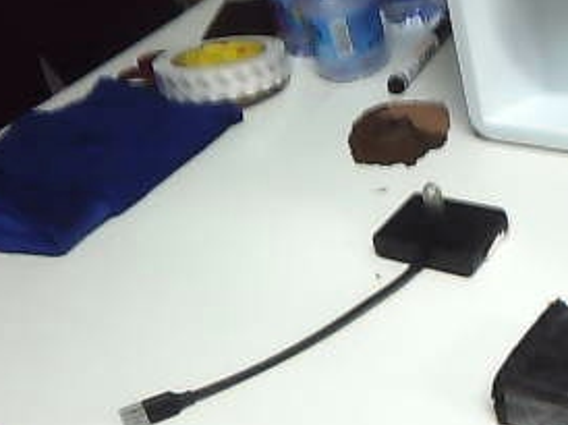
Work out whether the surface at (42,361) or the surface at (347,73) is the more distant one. The surface at (347,73) is the farther one.
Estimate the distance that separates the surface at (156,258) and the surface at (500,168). About 9.7 inches apart.
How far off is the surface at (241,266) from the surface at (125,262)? Somewhere around 3.8 inches.
